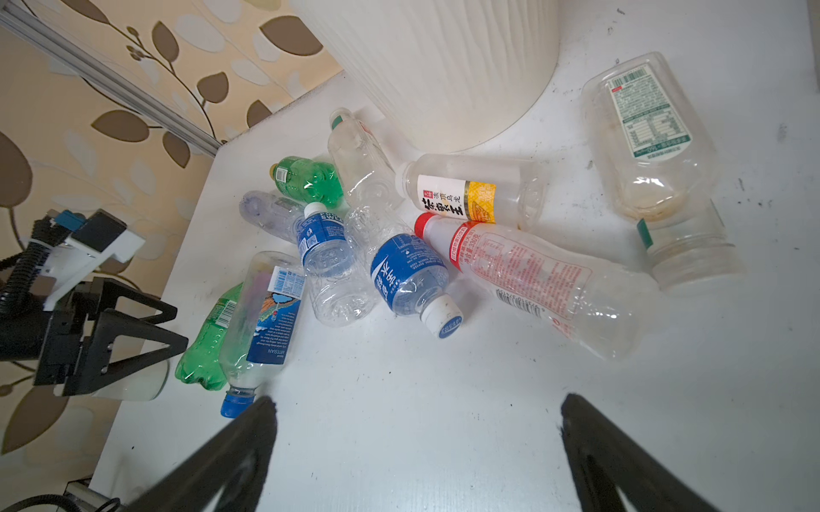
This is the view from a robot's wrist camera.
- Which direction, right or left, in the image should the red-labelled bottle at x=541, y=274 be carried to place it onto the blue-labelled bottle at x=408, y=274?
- Left
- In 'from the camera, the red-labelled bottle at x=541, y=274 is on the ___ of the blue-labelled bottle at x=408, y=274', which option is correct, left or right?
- Right
